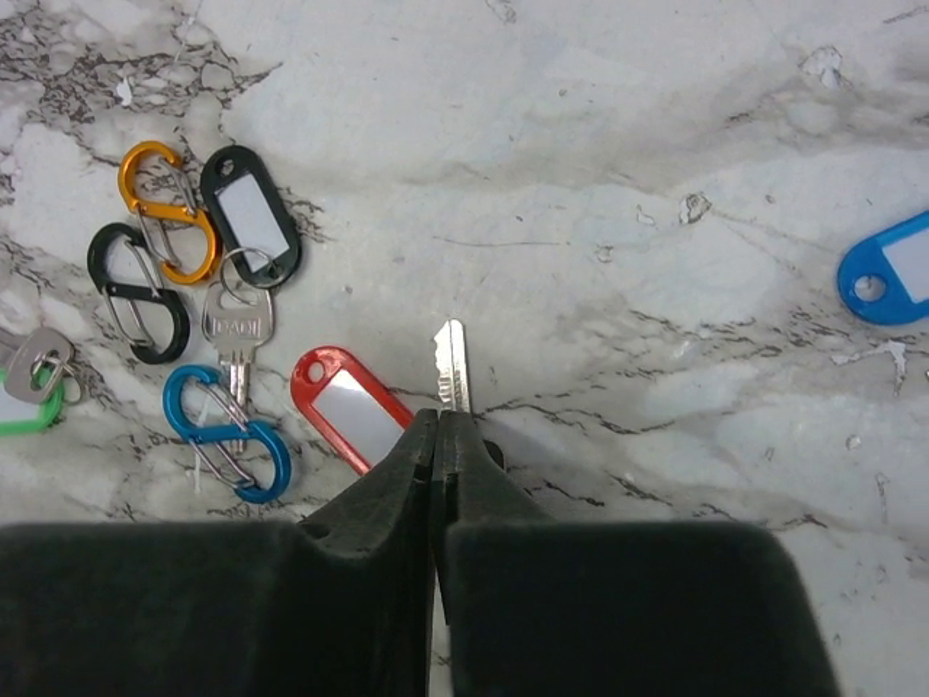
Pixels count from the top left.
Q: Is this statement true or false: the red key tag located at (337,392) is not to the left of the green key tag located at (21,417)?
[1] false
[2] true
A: 2
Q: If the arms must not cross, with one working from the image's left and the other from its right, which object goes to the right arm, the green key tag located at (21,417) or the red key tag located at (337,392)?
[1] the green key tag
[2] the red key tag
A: 2
